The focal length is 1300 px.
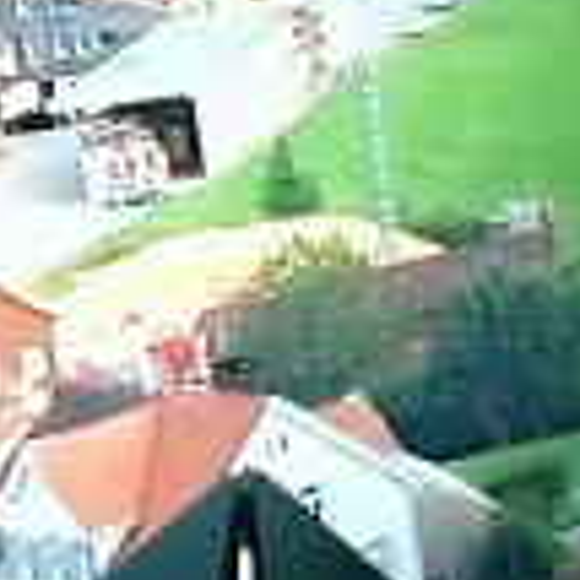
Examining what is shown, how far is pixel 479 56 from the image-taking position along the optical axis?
1.101 feet

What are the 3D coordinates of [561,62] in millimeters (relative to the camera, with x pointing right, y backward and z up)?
(70, -347, 59)

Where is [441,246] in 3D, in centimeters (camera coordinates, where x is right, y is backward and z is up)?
(3.9, -33.8, 1.1)

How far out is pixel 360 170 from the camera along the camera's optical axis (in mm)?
325

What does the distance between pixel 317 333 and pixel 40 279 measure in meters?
0.073

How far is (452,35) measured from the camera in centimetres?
33.1

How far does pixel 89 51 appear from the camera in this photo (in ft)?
0.953

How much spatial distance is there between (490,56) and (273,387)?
0.101 meters

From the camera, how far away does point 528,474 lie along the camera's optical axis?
1.186 ft

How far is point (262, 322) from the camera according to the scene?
31.8 cm

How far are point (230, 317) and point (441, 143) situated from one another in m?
0.071

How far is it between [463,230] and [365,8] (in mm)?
63

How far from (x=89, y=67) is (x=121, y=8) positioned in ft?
0.050

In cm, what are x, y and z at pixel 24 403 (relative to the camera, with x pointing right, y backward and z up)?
(-6.1, -29.4, -2.6)

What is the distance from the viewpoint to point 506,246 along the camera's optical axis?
1.139 feet

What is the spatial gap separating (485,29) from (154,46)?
0.089 m

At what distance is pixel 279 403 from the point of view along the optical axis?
0.323 meters

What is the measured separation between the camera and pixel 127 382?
30.4 centimetres
